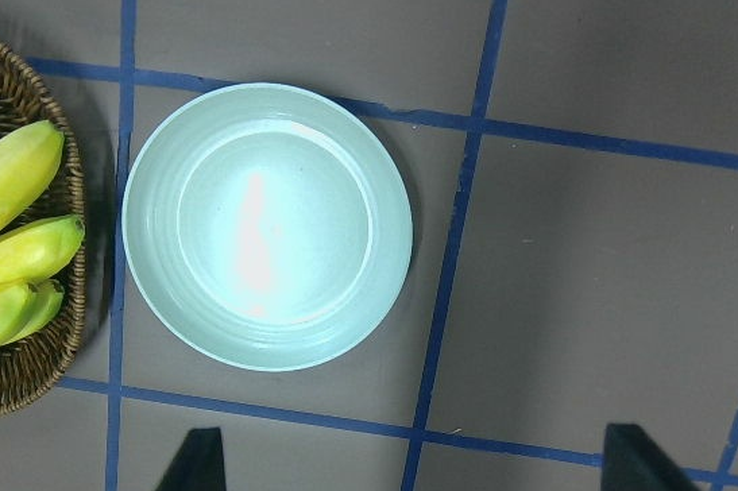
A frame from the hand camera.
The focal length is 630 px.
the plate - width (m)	0.20
